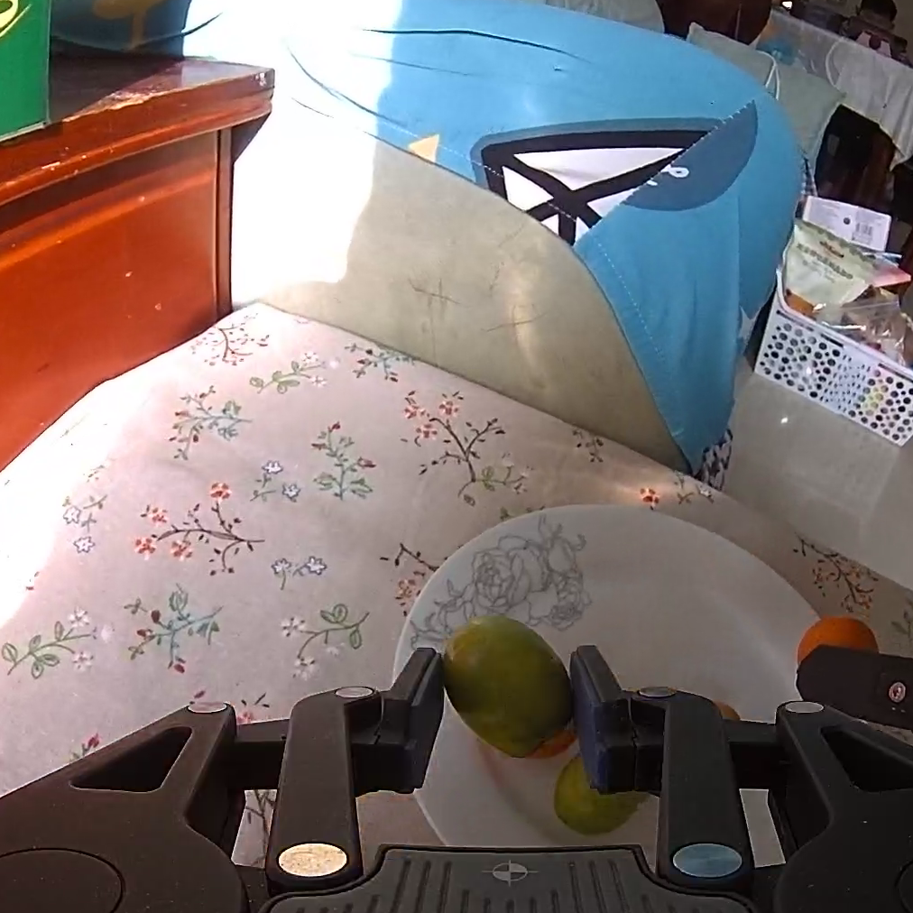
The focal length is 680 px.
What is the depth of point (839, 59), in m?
1.684
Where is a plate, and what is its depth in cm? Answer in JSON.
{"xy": [673, 604], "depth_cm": 30.6}
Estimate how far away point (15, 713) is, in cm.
20.3
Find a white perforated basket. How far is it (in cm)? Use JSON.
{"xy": [804, 356], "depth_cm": 114.7}
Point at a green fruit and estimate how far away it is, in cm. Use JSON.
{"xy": [508, 687], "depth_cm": 14.4}
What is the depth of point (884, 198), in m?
2.039
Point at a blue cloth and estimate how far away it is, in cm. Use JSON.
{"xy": [477, 71], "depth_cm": 28.5}
